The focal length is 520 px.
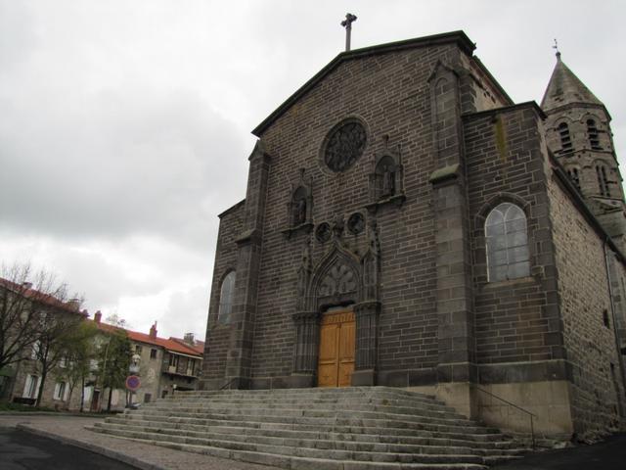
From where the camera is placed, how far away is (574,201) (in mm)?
15828

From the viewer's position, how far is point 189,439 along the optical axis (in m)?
10.7

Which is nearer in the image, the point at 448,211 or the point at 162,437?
the point at 162,437

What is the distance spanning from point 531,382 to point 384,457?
5.09 metres

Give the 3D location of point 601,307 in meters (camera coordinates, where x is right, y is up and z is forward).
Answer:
(8.94, -2.26, 16.12)

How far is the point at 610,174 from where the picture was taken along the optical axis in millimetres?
32031

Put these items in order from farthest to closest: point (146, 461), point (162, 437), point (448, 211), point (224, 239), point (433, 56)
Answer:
point (224, 239), point (433, 56), point (448, 211), point (162, 437), point (146, 461)

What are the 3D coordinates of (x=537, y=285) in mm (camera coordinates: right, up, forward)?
(5317, -1193, 12305)

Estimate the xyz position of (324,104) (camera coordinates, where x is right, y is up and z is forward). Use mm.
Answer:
(422, 4901, 19500)

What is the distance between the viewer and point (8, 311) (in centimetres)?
2656

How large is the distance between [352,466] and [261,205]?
13333 mm

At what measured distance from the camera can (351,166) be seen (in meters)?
17.5

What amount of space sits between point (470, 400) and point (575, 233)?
6.59 metres

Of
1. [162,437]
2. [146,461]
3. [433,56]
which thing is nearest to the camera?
[146,461]

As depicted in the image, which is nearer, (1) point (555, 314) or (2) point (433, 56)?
(1) point (555, 314)

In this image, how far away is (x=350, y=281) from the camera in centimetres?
1588

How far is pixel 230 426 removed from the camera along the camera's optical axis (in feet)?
36.2

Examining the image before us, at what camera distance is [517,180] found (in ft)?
44.1

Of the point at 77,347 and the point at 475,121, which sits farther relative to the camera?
the point at 77,347

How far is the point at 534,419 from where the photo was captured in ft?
36.8

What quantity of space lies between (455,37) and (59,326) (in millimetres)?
24991

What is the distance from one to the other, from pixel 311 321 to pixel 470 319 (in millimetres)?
5403

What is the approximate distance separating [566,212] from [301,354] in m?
8.86
